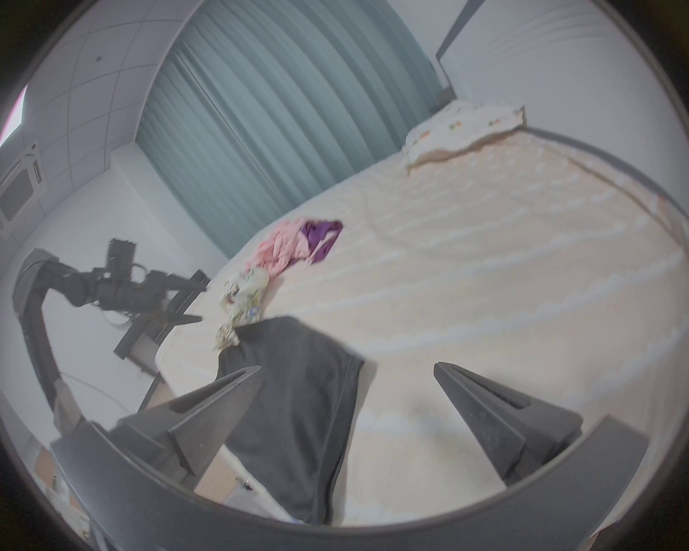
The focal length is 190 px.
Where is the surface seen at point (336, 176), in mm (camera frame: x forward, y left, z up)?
(1528, 64, 881)

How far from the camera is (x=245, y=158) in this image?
1.543m

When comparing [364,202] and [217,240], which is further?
[217,240]

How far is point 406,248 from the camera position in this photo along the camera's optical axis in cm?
28.9

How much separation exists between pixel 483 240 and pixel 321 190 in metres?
1.673

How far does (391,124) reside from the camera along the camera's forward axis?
1.158 meters

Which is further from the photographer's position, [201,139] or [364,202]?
[201,139]

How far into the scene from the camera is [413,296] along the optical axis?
216 mm

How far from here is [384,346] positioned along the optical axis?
0.190 meters

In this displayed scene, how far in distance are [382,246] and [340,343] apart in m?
0.189

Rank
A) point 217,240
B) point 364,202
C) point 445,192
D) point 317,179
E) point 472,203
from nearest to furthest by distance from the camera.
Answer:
point 472,203
point 445,192
point 364,202
point 317,179
point 217,240

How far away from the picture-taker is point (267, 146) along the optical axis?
143.0cm

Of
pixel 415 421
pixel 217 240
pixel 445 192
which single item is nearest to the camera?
pixel 415 421

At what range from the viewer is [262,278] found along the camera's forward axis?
1.424 ft

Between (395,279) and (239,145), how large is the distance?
2.074 metres

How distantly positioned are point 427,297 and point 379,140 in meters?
1.516

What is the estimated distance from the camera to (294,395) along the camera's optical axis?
0.175m

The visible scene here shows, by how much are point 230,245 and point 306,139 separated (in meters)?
1.911

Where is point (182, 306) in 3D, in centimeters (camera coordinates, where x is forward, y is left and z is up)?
(200.3, 218.4, -41.4)

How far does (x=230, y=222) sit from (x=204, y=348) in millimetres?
2215

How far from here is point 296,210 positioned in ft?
4.368

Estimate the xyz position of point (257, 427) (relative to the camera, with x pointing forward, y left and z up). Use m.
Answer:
(0.165, 0.099, -0.174)

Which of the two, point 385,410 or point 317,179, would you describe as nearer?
point 385,410
